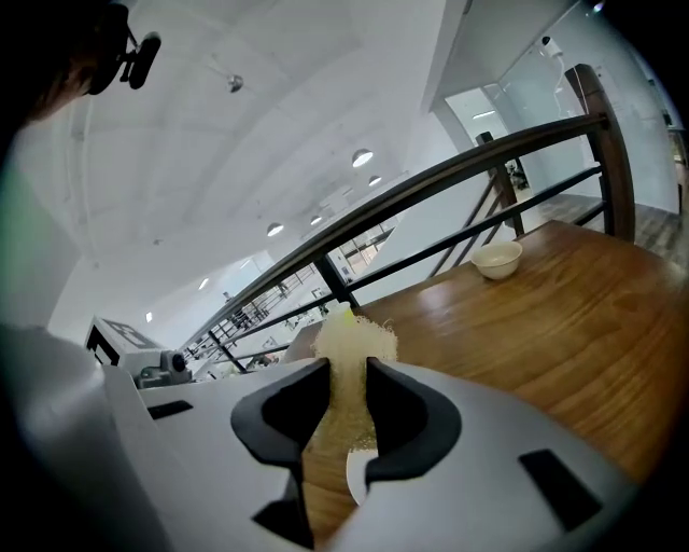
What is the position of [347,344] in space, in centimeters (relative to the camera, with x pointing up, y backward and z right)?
(-4.6, -10.8, 0.0)

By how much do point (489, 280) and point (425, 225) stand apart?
5.850ft

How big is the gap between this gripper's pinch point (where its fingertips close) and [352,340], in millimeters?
15

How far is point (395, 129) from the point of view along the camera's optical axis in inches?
115.53

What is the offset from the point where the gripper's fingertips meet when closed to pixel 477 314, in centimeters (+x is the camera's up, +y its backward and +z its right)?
(-1.5, -14.8, 25.1)

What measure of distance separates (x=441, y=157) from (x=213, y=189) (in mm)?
4959

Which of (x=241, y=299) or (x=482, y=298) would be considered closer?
(x=482, y=298)

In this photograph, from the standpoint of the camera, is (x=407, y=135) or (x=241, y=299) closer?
(x=241, y=299)

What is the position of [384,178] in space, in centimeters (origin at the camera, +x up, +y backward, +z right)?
(271.8, -399.7, 102.5)

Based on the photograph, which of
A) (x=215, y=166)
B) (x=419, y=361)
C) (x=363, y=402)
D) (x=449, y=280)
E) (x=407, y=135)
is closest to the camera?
(x=363, y=402)

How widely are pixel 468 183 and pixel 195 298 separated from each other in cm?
632.8

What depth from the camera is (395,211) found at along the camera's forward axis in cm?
49.2

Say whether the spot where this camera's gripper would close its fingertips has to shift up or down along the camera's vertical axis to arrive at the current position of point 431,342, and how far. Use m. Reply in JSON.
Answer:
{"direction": "down", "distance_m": 0.065}

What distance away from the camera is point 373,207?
19.44 inches

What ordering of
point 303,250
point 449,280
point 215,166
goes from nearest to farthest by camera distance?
1. point 449,280
2. point 303,250
3. point 215,166

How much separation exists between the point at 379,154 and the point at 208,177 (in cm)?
403.4

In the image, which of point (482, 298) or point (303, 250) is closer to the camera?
point (482, 298)

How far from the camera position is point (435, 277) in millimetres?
453

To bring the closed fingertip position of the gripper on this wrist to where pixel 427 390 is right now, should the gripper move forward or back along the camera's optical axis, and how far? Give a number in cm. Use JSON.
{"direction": "back", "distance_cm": 5.0}

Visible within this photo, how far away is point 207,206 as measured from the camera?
316.0 centimetres

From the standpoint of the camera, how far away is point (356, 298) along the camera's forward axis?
0.67 meters

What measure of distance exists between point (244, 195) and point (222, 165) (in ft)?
4.16

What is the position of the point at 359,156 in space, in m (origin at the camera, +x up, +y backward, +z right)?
(2.664, -3.105, 0.256)

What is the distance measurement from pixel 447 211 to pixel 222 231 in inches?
206.63

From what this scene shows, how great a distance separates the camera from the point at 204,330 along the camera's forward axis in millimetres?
1098

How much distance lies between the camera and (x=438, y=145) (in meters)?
2.32

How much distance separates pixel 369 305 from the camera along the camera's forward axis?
0.53 meters
